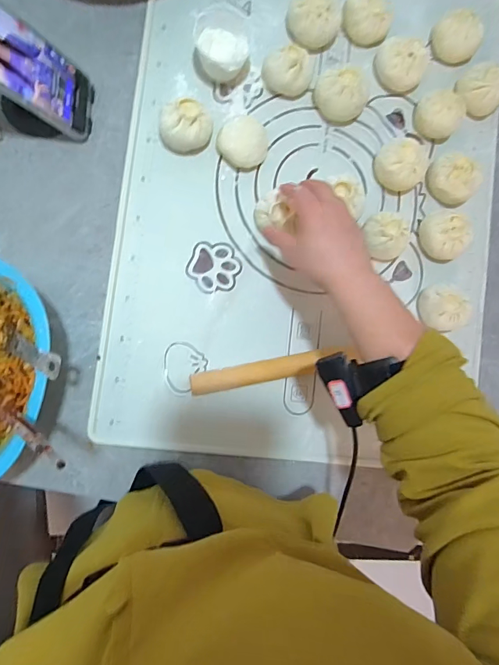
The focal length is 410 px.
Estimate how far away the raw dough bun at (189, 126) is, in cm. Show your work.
Edges: (185, 97), (185, 155)
Physical size ≈ 6.9 cm
Apparent size = 155 - 97 = 58 px
Distance = focal length * physical size / apparent size = 410 * 6.9 / 58 = 48.8 cm
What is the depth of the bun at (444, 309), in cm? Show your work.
Edges: (416, 309), (471, 309)
Physical size ≈ 7.1 cm
Apparent size = 471 - 416 = 55 px
Distance = focal length * physical size / apparent size = 410 * 7.1 / 55 = 52.9 cm
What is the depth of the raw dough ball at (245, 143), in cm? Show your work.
Edges: (242, 115), (242, 171)
Physical size ≈ 7.0 cm
Apparent size = 171 - 115 = 56 px
Distance = focal length * physical size / apparent size = 410 * 7.0 / 56 = 51.2 cm
